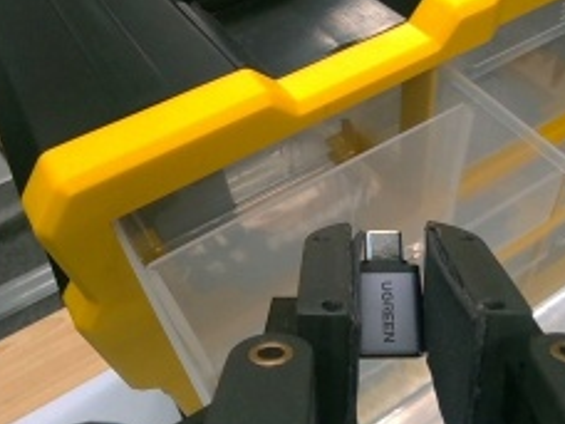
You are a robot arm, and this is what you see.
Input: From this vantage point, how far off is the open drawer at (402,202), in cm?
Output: approximately 18.7 cm
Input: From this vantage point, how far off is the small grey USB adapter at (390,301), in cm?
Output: approximately 9.4 cm
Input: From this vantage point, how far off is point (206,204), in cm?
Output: approximately 16.8 cm
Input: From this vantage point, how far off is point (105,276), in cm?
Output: approximately 15.6 cm
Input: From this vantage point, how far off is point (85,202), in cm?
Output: approximately 13.8 cm
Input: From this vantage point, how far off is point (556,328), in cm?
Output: approximately 11.4 cm
